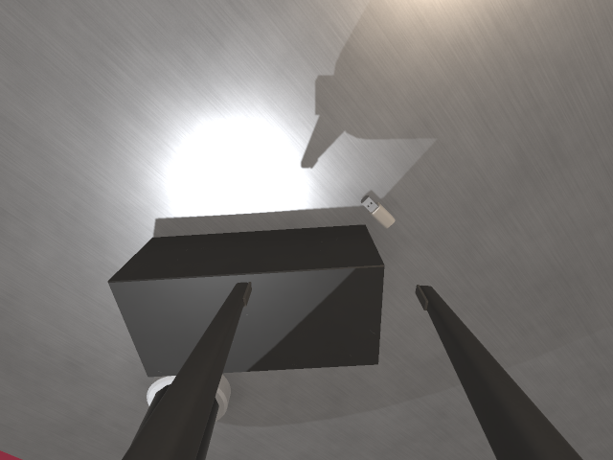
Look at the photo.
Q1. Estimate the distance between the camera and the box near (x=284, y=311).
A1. 0.213 m

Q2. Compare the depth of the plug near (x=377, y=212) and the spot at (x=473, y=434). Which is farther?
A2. The spot at (x=473, y=434)

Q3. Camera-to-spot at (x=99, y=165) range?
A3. 0.235 m

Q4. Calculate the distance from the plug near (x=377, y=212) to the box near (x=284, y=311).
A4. 0.109 m

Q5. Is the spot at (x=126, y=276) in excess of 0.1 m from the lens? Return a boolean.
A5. True

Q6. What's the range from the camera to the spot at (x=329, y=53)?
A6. 0.204 m

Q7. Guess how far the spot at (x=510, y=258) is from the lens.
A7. 0.277 m

